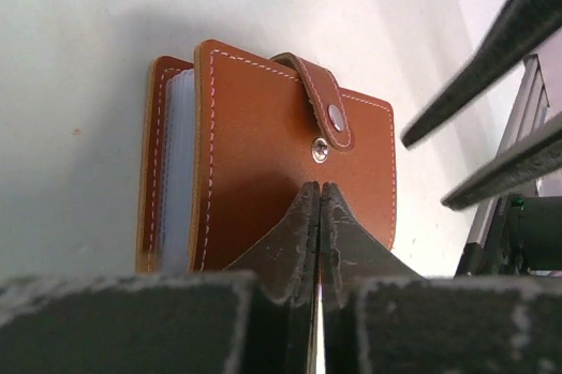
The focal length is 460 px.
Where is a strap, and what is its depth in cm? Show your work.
Pixel: (324, 93)
Endpoints: (293, 54), (353, 143)
Size in pixels = √((353 - 293)² + (143 - 54)²) = 107 px
Actual size ≈ 3.7 cm
Distance = focal length · actual size / size in pixels = 460 · 3.7 / 107 = 15.9 cm
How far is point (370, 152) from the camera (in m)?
0.183
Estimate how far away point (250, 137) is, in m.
0.131
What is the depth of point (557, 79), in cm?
63.0
